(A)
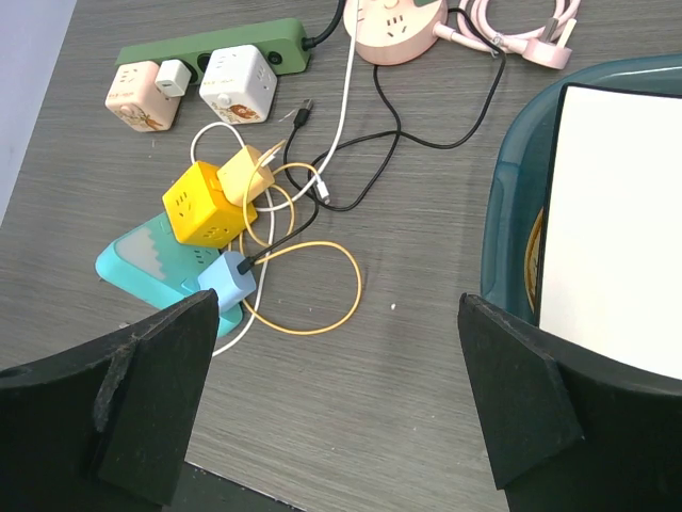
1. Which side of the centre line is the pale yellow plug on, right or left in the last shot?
Left.
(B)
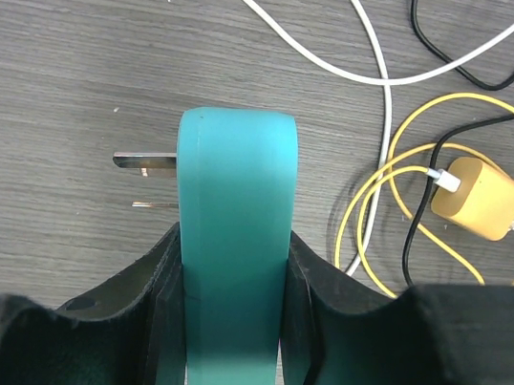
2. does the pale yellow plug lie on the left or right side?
Right.
